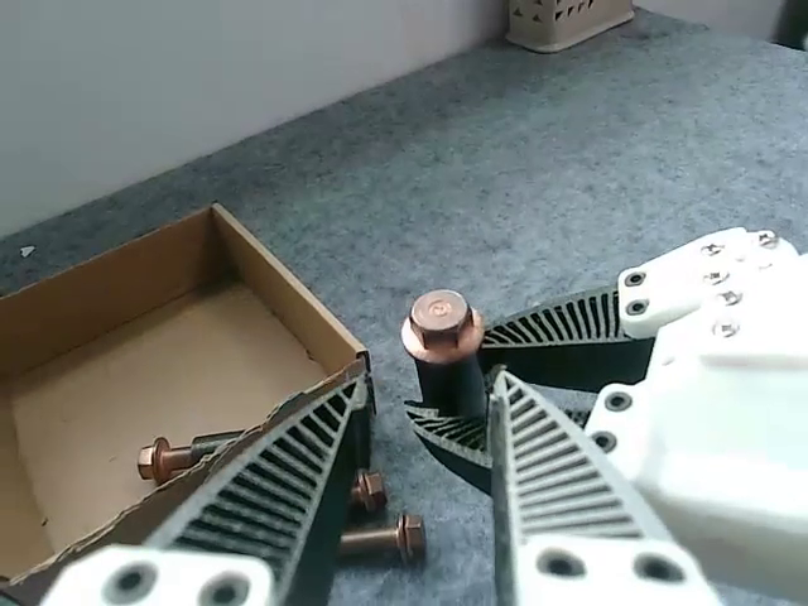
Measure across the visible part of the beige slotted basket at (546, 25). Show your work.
Actual span ≈ 11.8 cm
Edges: (509, 26), (615, 26)
Span in the image = 615 - 509 = 106 px
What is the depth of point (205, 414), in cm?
28.8
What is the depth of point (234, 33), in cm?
44.0
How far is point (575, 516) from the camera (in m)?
0.084
